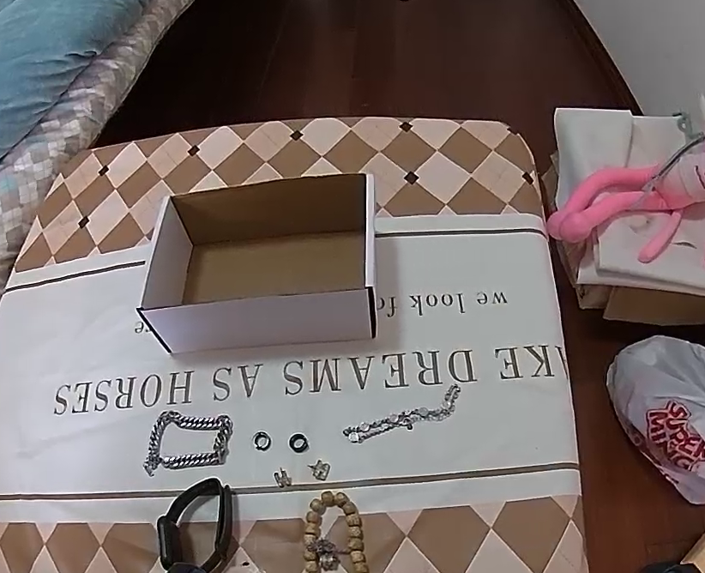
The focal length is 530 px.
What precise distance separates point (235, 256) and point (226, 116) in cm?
102.7

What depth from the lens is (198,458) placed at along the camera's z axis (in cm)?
37.8

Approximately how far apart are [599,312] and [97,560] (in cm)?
91.4

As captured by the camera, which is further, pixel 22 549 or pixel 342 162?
pixel 342 162

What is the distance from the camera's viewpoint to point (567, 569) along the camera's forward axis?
30.8 cm

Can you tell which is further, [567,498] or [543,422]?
[543,422]

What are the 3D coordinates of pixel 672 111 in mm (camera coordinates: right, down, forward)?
(701, -453, 1022)

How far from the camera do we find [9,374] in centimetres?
44.6

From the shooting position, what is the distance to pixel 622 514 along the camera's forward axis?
28.15 inches

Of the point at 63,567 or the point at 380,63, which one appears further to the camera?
the point at 380,63

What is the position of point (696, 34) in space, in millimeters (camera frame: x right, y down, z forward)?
(680, -596, 869)

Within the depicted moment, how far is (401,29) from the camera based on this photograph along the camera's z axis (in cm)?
160.5

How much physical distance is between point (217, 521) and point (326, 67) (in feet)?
4.581

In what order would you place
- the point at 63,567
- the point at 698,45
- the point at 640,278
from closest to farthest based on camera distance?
the point at 63,567 → the point at 640,278 → the point at 698,45

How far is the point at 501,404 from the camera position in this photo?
0.385m

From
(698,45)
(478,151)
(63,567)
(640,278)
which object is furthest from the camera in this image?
(698,45)

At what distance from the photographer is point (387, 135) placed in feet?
1.882

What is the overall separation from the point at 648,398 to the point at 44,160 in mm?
945

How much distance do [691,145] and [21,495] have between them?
3.527ft

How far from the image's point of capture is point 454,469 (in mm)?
359

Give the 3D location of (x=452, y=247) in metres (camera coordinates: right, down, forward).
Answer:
(0.089, -0.037, 0.477)

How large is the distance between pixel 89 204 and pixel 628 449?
88.3cm

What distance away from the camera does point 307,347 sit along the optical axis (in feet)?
1.402
